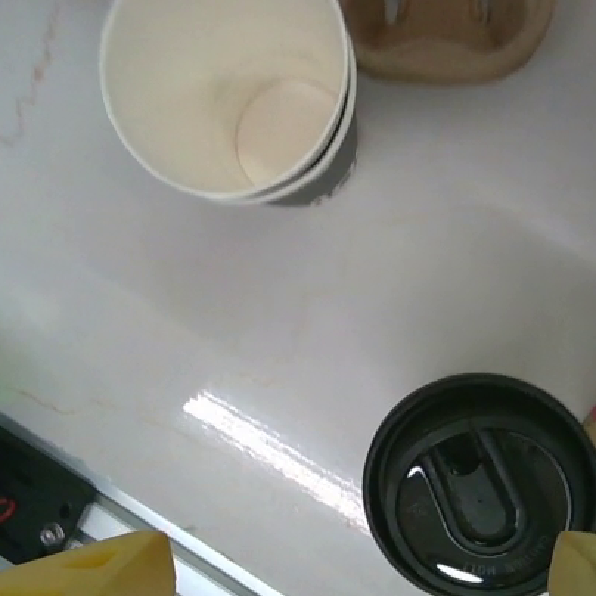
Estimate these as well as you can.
Question: If detections are sorted by top-left-origin y in descending order, which comes first, the black lid seen at <483, 468> or the white cup seen at <227, 92>?
Answer: the black lid

Question: Is the black lid seen at <483, 468> closer to the image's left edge than to its right edge?
Answer: no

Question: Sweeping your gaze from the left side of the picture, which of the black lid seen at <483, 468> or the white cup seen at <227, 92> would you notice later?
Answer: the black lid

Question: If pixel rows were numbered from the bottom of the photo upward, which of the white cup seen at <227, 92> or the black lid seen at <483, 468> would sit on a lower-numbered row?
Answer: the black lid

